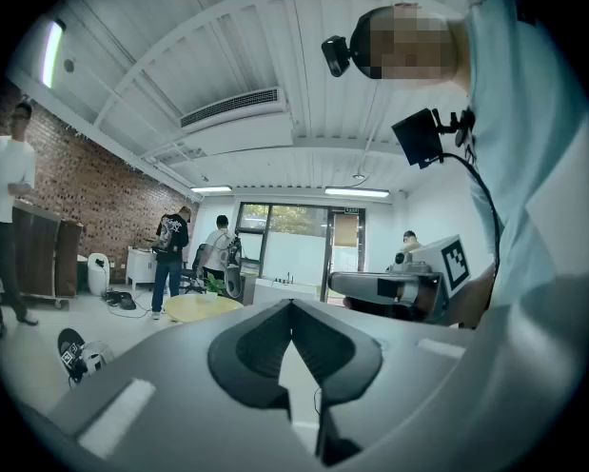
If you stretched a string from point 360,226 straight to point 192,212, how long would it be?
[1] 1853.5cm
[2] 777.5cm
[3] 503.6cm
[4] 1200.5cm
[3]
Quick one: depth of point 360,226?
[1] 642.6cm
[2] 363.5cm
[2]
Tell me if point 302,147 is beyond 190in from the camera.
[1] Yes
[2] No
[2]
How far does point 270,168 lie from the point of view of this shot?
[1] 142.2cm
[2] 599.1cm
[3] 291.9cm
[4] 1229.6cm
[3]
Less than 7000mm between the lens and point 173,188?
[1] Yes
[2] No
[1]
